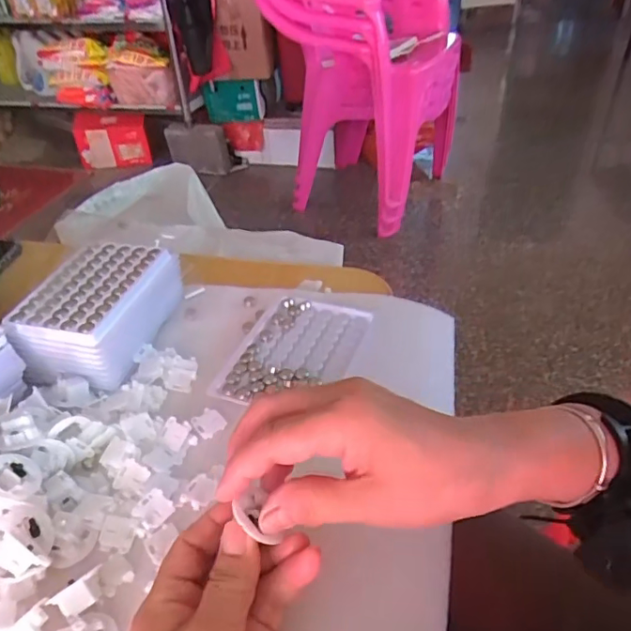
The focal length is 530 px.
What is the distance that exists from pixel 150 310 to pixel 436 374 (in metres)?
0.247

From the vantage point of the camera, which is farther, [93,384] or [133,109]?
[133,109]

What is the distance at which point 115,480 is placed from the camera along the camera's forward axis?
33.2cm

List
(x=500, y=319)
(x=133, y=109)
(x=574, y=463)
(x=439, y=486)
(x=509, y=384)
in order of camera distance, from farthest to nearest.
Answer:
1. (x=133, y=109)
2. (x=500, y=319)
3. (x=509, y=384)
4. (x=574, y=463)
5. (x=439, y=486)

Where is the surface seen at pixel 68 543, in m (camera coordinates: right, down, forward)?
(-0.144, 0.133, 0.294)

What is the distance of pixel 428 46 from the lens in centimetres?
187.1

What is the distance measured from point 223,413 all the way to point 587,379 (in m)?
1.213

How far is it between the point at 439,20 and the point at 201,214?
4.913 feet

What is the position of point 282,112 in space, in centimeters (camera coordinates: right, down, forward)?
(-15.9, -94.3, 253.6)

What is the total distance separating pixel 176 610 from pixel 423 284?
1.534m

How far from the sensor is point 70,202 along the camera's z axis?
2.302 m

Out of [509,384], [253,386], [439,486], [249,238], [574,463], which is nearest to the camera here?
[439,486]

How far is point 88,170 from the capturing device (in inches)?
105.09

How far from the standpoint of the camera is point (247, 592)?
23.0cm

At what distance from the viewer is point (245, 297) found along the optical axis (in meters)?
0.480

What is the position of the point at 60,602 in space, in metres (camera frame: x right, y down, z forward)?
(-0.132, 0.148, 0.258)

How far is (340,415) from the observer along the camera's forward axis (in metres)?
0.234

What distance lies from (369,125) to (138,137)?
1.177m

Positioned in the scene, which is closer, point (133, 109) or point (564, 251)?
point (564, 251)

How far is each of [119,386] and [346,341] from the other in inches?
7.12

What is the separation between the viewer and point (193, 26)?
2.159 metres

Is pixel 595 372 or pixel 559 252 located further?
pixel 559 252

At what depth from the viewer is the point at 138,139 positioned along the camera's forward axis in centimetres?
266.5
